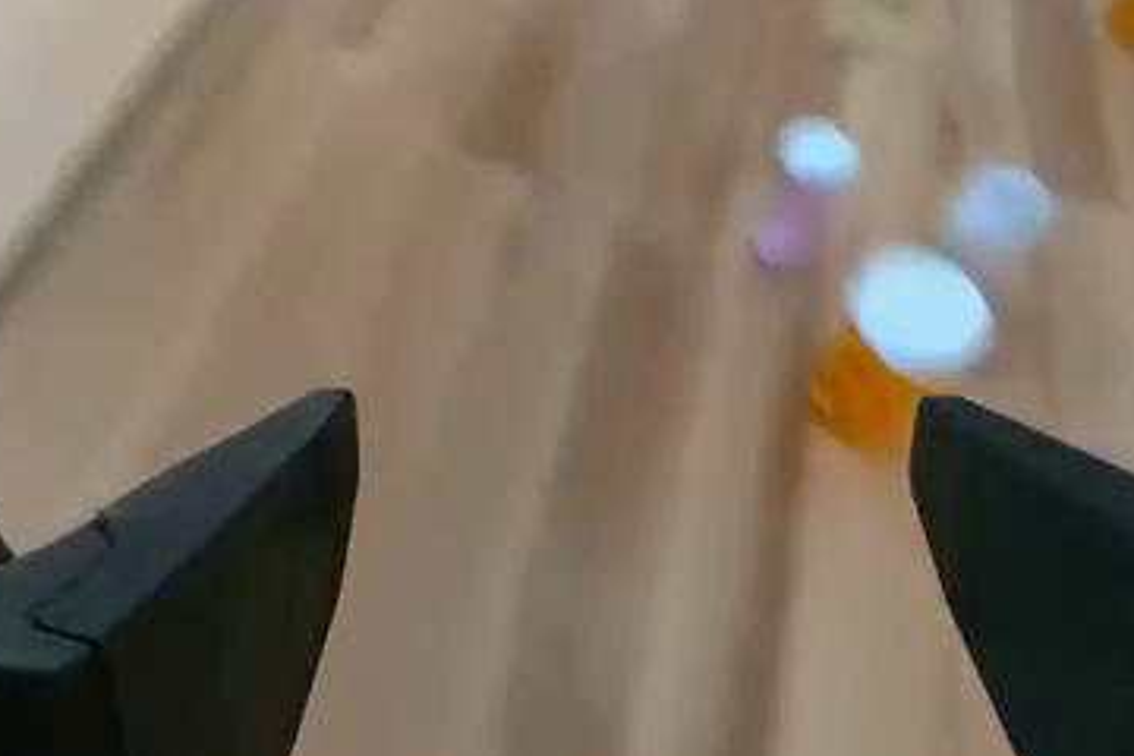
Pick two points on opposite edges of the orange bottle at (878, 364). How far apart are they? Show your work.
Actual span ≈ 7.4 cm
Opposite edges: (827, 428), (956, 269)
Span in the image = √((956 − 827)² + (428 − 269)²) = 205 px
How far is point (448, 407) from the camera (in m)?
0.360
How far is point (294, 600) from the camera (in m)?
0.086
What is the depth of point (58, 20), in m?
0.246
